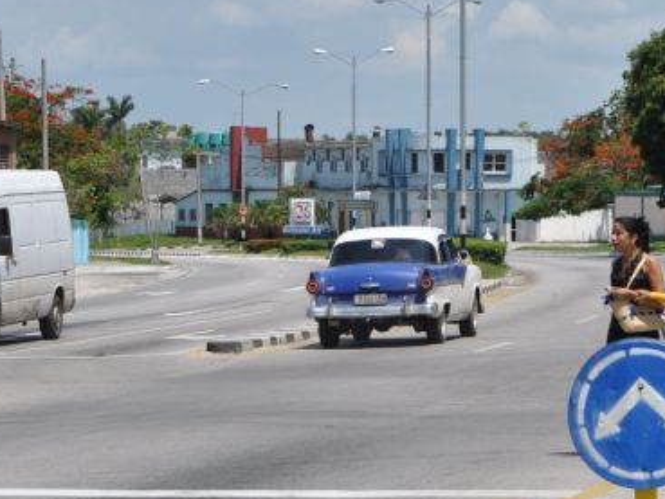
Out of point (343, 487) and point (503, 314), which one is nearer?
point (343, 487)

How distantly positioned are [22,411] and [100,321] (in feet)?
66.5

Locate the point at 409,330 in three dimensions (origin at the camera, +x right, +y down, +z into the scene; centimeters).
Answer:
(133, 139, 3827)

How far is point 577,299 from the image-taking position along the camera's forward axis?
48.5 m

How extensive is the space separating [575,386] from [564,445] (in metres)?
8.11

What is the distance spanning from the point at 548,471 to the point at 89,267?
63576 millimetres

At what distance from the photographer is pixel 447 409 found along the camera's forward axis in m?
21.1

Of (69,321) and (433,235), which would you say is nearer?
(433,235)

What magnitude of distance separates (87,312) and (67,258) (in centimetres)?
1010

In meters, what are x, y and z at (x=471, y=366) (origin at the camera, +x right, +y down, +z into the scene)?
(1.69, 1.42, 27.12)

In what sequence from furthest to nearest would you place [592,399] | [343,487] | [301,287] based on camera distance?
[301,287]
[343,487]
[592,399]

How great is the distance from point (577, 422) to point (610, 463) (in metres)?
0.22

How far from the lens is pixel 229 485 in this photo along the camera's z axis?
15.2 metres

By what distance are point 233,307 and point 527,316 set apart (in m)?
8.90

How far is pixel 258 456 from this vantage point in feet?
56.0

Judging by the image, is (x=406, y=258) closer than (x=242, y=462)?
No

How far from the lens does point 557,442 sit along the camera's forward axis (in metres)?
17.6

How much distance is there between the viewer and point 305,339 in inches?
1398

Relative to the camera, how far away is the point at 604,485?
14.7 m

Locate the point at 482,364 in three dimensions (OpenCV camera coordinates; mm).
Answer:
(1833, 1413, 27320)

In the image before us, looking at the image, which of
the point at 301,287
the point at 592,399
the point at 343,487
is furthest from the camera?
the point at 301,287

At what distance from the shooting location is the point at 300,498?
567 inches

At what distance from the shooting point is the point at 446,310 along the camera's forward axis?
106ft
